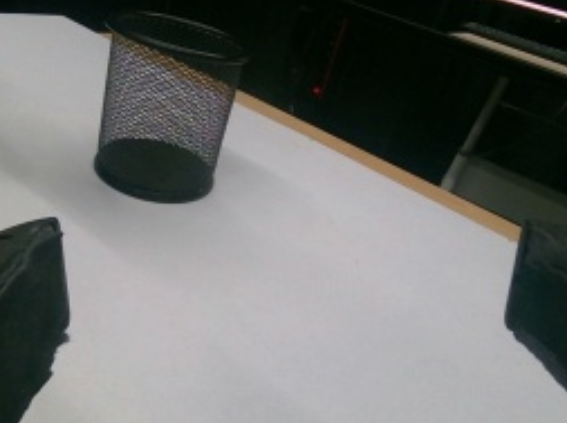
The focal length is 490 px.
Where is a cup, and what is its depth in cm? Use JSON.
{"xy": [175, 59], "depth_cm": 26.6}
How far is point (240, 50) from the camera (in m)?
0.31
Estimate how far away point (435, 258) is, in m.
0.34
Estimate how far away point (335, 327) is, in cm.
25.0
